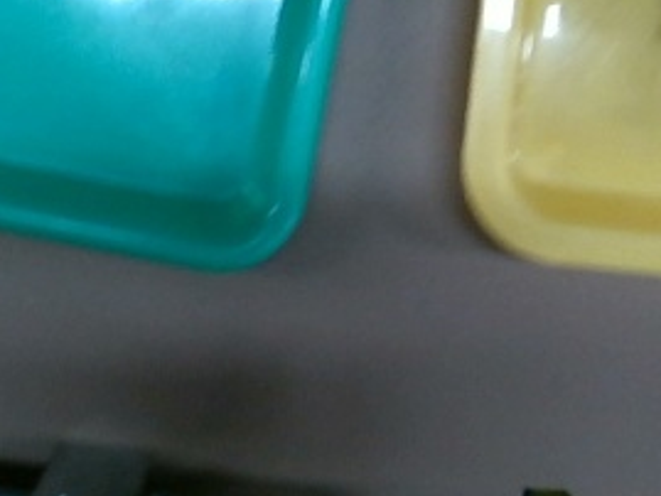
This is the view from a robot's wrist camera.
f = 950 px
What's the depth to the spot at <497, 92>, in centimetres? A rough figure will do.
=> roughly 32 centimetres
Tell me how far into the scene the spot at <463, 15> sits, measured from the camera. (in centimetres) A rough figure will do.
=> roughly 34 centimetres
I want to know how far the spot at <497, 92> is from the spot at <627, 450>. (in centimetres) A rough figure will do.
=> roughly 15 centimetres
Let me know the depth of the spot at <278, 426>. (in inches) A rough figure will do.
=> roughly 14 inches
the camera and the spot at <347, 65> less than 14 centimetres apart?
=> nope
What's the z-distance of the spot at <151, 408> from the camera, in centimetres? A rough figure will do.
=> roughly 36 centimetres
